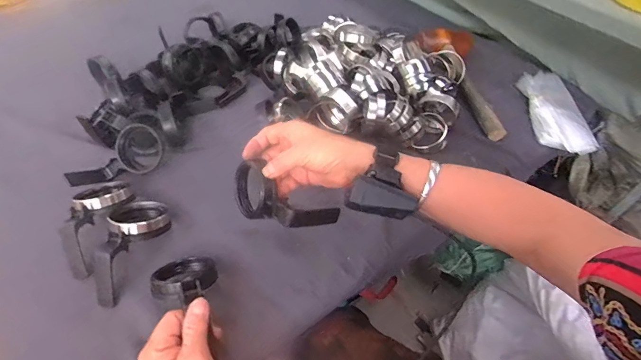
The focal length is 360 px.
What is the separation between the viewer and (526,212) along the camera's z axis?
0.349 metres

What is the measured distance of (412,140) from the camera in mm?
600

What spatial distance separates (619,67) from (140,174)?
80.0 cm

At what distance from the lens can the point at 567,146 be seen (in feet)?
1.954

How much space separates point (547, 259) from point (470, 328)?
520 millimetres

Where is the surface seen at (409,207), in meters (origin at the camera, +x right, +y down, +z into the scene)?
(0.091, 0.028, 0.367)

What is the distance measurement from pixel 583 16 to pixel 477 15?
28.4cm

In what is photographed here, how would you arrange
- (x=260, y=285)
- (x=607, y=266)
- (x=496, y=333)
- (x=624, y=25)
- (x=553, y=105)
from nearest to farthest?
(x=607, y=266), (x=260, y=285), (x=624, y=25), (x=553, y=105), (x=496, y=333)

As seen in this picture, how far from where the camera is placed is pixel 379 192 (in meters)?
0.361

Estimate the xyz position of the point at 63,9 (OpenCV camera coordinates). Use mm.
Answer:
(-582, -386, 815)

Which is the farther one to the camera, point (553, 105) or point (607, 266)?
point (553, 105)

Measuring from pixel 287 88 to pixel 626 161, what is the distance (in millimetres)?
750

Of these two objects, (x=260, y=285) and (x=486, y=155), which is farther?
(x=486, y=155)

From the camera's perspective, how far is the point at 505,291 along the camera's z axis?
825 mm

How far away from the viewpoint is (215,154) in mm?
582

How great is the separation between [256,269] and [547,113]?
55.5cm

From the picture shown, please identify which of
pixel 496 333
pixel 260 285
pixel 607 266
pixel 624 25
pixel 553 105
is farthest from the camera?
pixel 496 333

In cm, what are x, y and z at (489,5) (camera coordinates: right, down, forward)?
(34.3, -35.4, 73.2)

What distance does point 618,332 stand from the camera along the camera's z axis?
0.835 ft

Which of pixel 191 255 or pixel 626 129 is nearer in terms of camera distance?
pixel 191 255

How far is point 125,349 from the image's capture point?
39.0 cm

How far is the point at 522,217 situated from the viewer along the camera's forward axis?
0.347 metres

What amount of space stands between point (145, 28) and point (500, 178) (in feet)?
2.987
